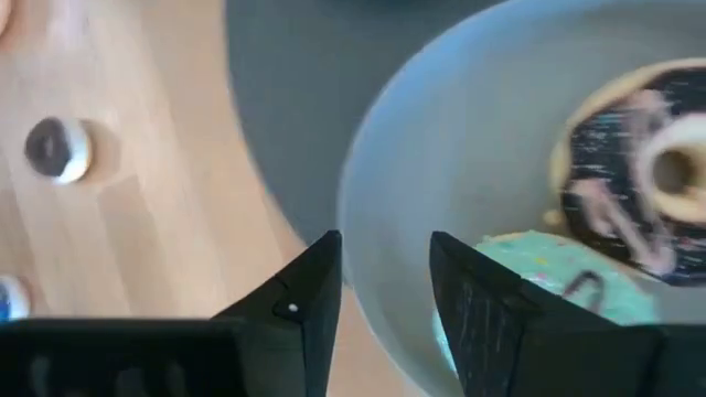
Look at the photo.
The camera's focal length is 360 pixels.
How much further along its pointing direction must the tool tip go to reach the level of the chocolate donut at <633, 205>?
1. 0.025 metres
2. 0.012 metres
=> 1
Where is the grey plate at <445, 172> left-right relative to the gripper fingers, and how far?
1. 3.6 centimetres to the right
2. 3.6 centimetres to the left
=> 1
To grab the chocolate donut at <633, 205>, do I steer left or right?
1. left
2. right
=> 2
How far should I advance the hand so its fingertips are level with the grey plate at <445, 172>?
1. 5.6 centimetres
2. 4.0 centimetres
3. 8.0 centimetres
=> 3
